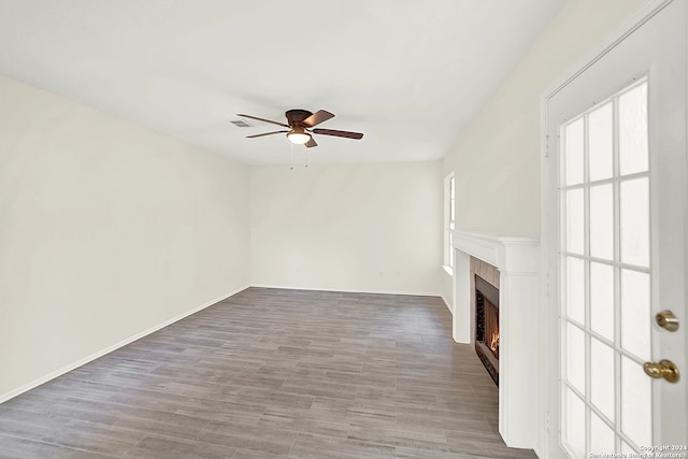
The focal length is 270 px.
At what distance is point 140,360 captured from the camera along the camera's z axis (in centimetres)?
282

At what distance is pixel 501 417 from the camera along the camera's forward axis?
1.78 meters

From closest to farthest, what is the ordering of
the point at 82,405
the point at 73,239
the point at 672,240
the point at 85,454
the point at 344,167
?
the point at 672,240 < the point at 85,454 < the point at 82,405 < the point at 73,239 < the point at 344,167

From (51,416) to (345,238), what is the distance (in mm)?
4430

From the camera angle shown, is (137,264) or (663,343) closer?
(663,343)

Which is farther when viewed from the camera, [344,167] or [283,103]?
[344,167]

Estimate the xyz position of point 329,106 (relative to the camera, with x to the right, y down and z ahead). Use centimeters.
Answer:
(-15, -124, 274)

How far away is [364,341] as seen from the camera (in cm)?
329

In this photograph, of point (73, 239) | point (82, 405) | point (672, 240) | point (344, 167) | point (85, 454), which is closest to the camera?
point (672, 240)

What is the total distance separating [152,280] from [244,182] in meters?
2.73

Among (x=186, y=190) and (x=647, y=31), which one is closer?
(x=647, y=31)

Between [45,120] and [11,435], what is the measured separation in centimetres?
250

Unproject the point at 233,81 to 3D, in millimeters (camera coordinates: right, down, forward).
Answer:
(-916, -1234, 2244)

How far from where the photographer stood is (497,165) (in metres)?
2.31

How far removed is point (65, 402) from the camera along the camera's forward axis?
2.16m

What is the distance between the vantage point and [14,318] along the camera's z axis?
2.24m

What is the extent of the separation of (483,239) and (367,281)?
3665 millimetres

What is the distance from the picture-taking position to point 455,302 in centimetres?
332

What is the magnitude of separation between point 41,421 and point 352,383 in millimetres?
2315

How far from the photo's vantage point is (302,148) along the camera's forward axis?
14.8ft

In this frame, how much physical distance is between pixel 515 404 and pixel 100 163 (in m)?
4.32

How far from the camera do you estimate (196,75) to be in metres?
2.17

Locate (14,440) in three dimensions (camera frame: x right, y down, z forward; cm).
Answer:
(-219, 140, 180)
